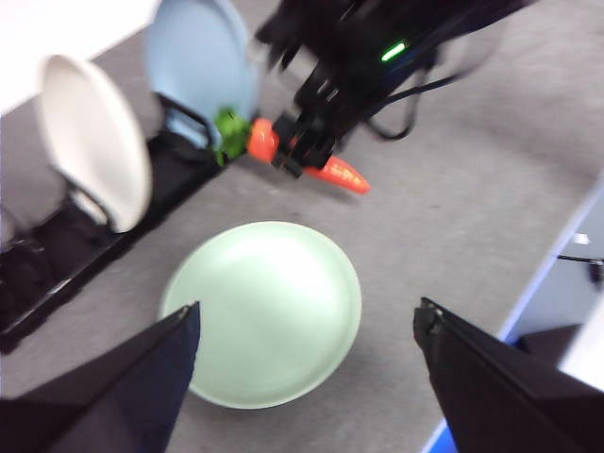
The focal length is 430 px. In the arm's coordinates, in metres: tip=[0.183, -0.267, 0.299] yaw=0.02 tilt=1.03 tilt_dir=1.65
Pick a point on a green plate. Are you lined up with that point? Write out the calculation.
Green plate: pixel (276, 287)
Where the gripper would land if lowered vertically: below the image
Gap right in the image: about -0.065 m
Gap up in the image: about 0.175 m
Image right, in the arm's axes = (cos(yaw), sin(yaw)) = (cos(0.02), sin(0.02)) = (1.000, 0.020)
Image up, in the arm's axes = (-sin(yaw), cos(yaw)) = (-0.020, 1.000)
Move = gap right * image right + gap up * image up = -0.065 * (1.000, 0.020) + 0.175 * (-0.020, 1.000) = (-0.069, 0.174) m
Target = tip + move = (0.183, -0.267) + (-0.069, 0.174) = (0.114, -0.093) m
Length of the move = sqrt((-0.069)^2 + 0.174^2) = 0.187 m
Lined up (within 0.02 m)? 0.187 >= 0.02, so no
